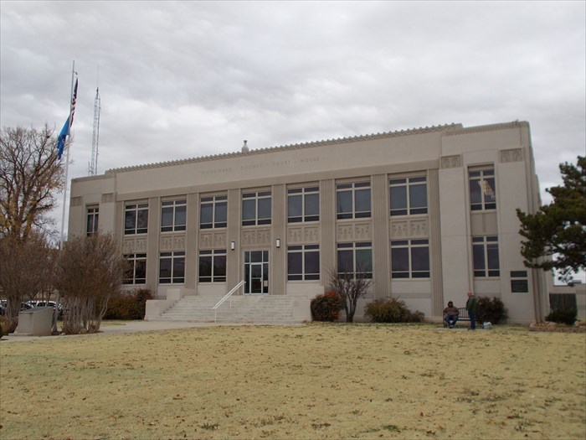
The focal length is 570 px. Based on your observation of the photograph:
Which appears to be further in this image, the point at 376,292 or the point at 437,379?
the point at 376,292

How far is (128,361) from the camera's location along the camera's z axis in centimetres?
1353

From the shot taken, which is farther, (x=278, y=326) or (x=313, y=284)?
(x=313, y=284)

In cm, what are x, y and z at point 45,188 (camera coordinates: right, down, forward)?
(-1772, -228, 4112)

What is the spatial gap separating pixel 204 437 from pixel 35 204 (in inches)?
1466

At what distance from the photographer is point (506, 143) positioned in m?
28.2

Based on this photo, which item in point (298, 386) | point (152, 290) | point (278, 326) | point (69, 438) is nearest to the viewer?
point (69, 438)

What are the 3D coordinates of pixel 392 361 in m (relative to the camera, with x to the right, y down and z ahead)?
(2.18, 3.11, 12.61)

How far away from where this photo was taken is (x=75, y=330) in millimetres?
22250

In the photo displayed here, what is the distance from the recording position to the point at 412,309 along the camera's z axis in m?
29.1

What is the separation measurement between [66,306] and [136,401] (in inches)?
580

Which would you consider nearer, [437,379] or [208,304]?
[437,379]

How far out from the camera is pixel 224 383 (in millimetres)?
10586

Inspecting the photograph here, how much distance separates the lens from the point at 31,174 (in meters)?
40.5

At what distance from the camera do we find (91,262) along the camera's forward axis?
73.3 feet

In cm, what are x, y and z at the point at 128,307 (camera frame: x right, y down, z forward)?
(-976, 517, 3406)

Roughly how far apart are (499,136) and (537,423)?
23.1m

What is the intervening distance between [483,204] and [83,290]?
19.1 metres

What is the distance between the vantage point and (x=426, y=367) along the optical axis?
38.5 feet

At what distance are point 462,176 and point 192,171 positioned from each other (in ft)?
56.5

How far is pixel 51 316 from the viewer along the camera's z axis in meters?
22.4

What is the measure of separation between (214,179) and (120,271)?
13.6m

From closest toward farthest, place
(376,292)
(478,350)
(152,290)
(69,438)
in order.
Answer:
(69,438), (478,350), (376,292), (152,290)
